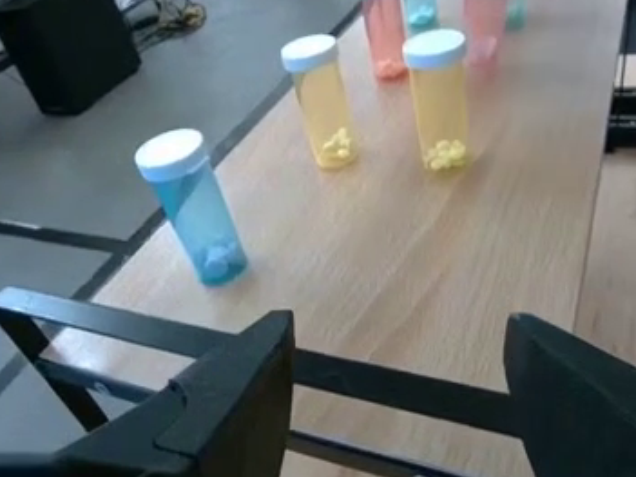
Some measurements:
What's the camera's distance to the point at (71, 48) (metres)? Format: JSON
=> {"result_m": 2.845}
Give an estimate of the distance between the point at (71, 48) and the point at (557, 135). Report lengths in metres. Format: JSON
=> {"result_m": 2.994}
Give me the depth of the point at (125, 205). Report lengths in metres. Format: JSON
=> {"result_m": 2.177}
Which is further into the scene, the point at (417, 427) or the point at (557, 135)? Format: JSON
=> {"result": "point at (557, 135)"}
